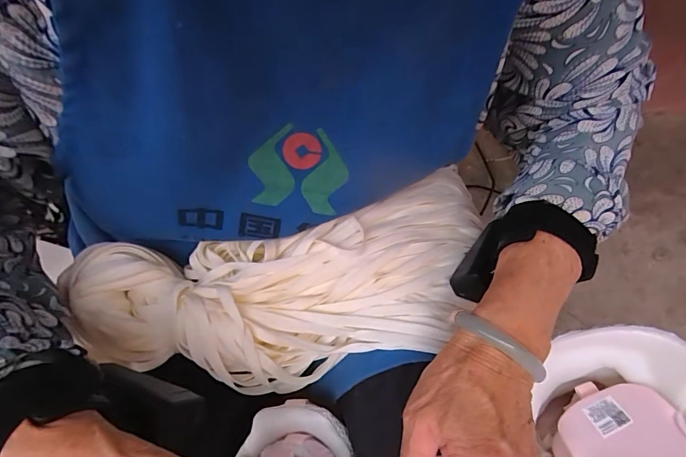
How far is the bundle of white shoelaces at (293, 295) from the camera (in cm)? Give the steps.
Edge pixels: (70, 324), (479, 234)
Real span: about 32.6 cm
Span in the image = sqrt((479 - 70)^2 + (324 - 234)^2) = 419 px
Focal length: about 400 px
Distance from the camera = focal length * real span / span in the image = 400 * 32.6 / 419 = 31.1 cm
